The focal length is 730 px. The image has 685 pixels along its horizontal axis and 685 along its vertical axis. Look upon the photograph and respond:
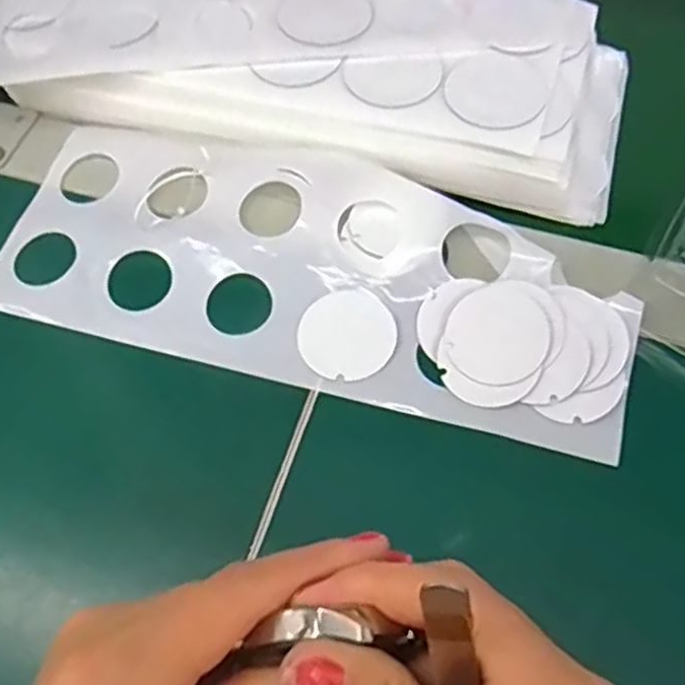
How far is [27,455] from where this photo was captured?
0.439m

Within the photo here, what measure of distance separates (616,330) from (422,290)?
7.9cm

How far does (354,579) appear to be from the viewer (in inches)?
7.03

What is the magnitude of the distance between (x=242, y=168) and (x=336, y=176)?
0.044 m

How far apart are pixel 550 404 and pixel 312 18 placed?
0.207 meters

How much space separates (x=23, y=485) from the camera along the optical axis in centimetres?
44.0

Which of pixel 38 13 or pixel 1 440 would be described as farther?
pixel 1 440

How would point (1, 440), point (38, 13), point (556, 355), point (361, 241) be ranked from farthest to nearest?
point (1, 440), point (38, 13), point (361, 241), point (556, 355)

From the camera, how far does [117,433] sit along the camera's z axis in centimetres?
46.7

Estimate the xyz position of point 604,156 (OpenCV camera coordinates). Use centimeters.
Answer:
(12.6, -9.0, 35.2)

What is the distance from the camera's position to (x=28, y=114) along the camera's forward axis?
37.0 centimetres

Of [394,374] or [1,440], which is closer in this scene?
[394,374]

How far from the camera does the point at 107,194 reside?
0.341 metres

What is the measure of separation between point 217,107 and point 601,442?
8.74 inches

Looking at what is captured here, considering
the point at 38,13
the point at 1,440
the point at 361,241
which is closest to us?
the point at 361,241

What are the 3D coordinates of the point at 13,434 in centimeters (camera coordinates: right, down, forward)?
(-19.3, 5.4, 43.2)

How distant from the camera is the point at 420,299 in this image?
12.08 inches

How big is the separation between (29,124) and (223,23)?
0.371ft

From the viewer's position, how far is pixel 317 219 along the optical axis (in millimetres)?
322

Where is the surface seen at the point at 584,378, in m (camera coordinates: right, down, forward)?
(0.095, 0.014, 0.286)

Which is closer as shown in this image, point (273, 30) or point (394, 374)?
point (394, 374)

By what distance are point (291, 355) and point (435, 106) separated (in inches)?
4.94

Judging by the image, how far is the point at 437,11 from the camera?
13.37 inches
